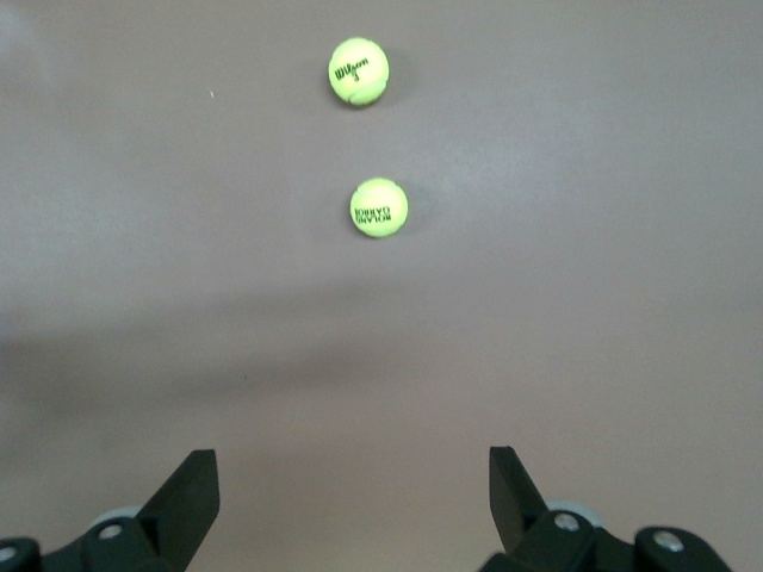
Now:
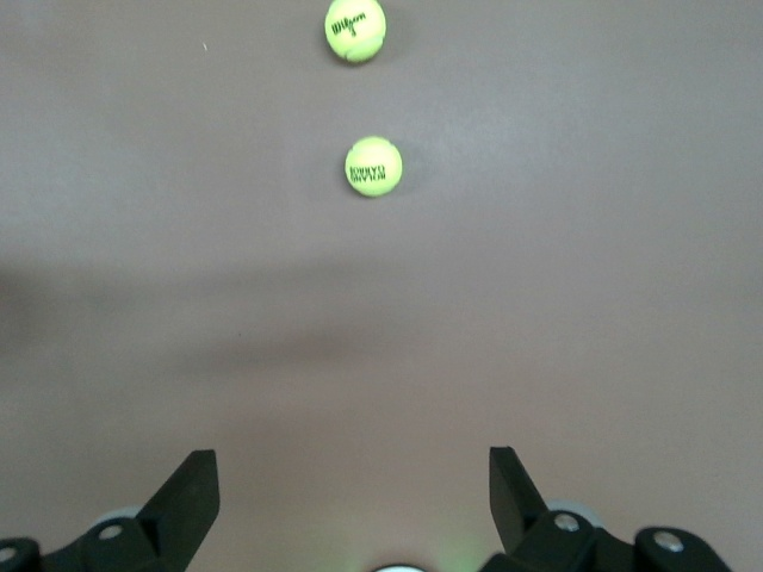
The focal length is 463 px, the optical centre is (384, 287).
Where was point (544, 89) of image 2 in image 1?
[549, 127]
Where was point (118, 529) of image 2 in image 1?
on the gripper
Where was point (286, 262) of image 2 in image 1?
[292, 304]
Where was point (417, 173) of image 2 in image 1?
[423, 212]
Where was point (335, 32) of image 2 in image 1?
[338, 77]
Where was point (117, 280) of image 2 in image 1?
[123, 324]
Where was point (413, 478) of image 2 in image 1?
[425, 527]
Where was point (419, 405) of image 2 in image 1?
[429, 450]
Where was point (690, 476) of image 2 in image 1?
[722, 524]
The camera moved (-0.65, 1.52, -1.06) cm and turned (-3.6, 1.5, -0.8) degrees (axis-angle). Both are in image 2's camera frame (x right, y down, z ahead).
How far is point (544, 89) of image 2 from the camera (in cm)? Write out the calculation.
In image 1: (549, 127)
Lens distortion: small
With the camera's turn undone = (549, 127) rotated by (3.6, -1.5, 0.8) degrees = (542, 98)
Shift in y = 98 - 89 = 9 px, too small to triangulate
Depth ≈ 56.8 cm
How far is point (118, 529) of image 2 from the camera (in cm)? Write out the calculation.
In image 1: it moves with the camera, so can't triangulate
Depth ≈ 10.4 cm
